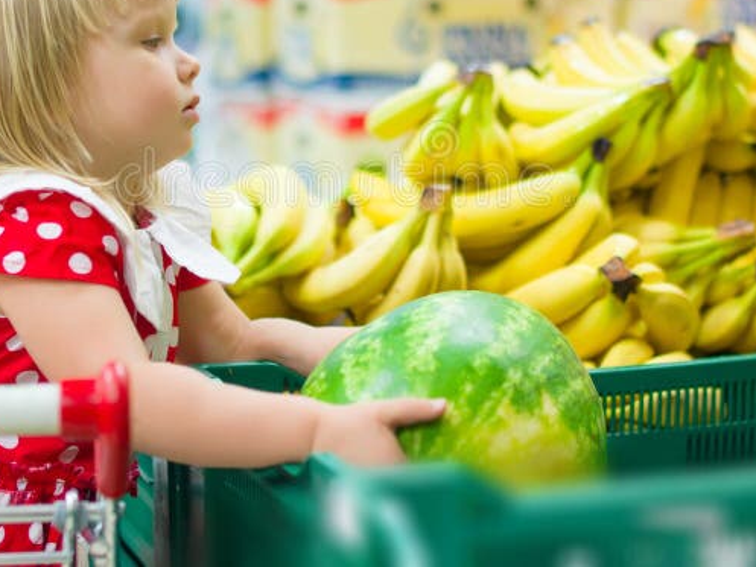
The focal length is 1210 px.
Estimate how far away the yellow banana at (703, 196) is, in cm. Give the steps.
Endpoints: (708, 172), (702, 227)
Actual size ≈ 8.2 cm
Apparent size = √((708 - 702)² + (227 - 172)²) = 55 px
Distance = focal length · actual size / apparent size = 1210 · 8.2 / 55 = 180.4 cm
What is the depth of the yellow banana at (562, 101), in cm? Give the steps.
Endpoints: (506, 73), (609, 97)
Actual size ≈ 15.3 cm
Apparent size = √((609 - 506)² + (97 - 73)²) = 106 px
Distance = focal length · actual size / apparent size = 1210 · 15.3 / 106 = 174.7 cm
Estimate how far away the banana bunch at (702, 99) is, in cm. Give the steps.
Endpoints: (731, 37), (656, 164)
Actual size ≈ 19.8 cm
Apparent size = √((731 - 656)² + (164 - 37)²) = 147 px
Distance = focal length · actual size / apparent size = 1210 · 19.8 / 147 = 163.0 cm
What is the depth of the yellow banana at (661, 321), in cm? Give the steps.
Endpoints: (665, 281), (665, 352)
Actual size ≈ 8.7 cm
Apparent size = 352 - 281 = 71 px
Distance = focal length · actual size / apparent size = 1210 · 8.7 / 71 = 148.3 cm
